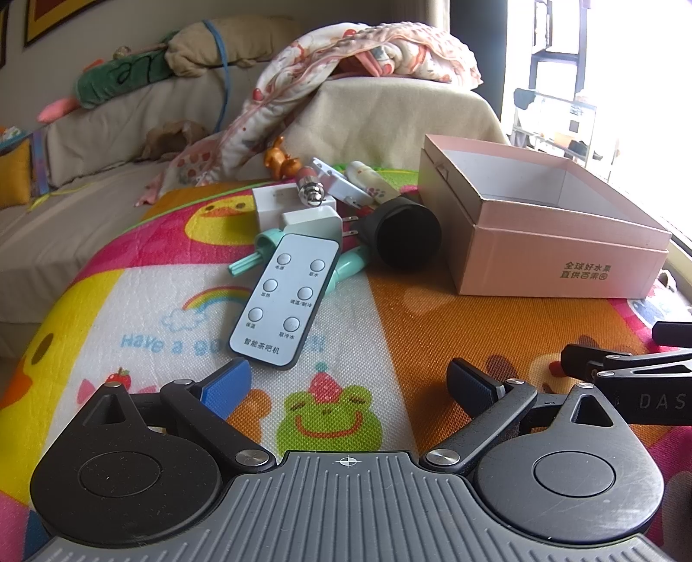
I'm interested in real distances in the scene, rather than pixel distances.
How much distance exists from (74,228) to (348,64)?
63.5 cm

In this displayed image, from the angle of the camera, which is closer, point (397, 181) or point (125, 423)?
point (125, 423)

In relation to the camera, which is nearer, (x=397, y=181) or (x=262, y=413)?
(x=262, y=413)

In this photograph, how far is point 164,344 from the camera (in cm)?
16.5

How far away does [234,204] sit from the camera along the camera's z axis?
1.085ft

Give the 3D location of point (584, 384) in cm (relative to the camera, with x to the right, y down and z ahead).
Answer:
(7.7, 3.2, 8.1)

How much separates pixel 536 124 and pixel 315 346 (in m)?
2.843

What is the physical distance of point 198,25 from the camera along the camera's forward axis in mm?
721

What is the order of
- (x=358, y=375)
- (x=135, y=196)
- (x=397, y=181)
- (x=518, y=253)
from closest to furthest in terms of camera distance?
(x=358, y=375) → (x=518, y=253) → (x=397, y=181) → (x=135, y=196)

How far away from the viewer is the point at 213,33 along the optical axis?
0.726 m

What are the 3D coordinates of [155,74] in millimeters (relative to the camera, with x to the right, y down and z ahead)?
(-625, -689, 751)

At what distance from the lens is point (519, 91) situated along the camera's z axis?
6.629 ft

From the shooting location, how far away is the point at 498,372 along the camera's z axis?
157 millimetres

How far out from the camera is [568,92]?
6.110 ft

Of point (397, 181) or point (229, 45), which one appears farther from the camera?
point (229, 45)

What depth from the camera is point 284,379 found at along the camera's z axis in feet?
0.512

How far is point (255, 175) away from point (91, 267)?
0.272 meters

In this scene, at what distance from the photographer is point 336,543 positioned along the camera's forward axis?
39mm

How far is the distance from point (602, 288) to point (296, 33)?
1.075m

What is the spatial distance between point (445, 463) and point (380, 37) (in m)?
0.501

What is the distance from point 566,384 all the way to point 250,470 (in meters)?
0.169

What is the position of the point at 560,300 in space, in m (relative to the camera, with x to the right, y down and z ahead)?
(0.160, 0.011, 0.204)

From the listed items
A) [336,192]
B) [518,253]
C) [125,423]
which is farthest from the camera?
[336,192]
